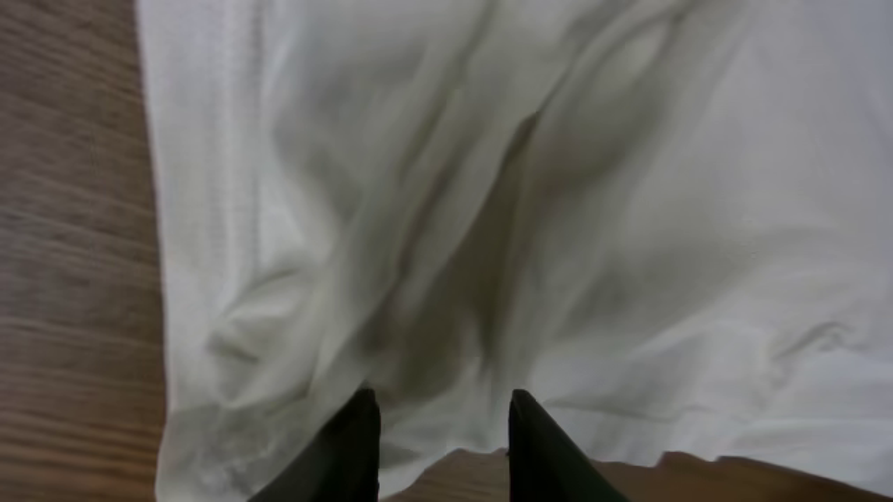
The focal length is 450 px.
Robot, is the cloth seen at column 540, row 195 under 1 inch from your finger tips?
no
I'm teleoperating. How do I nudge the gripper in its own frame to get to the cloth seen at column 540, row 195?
right: 26 mm / up: 32 mm / forward: 47 mm
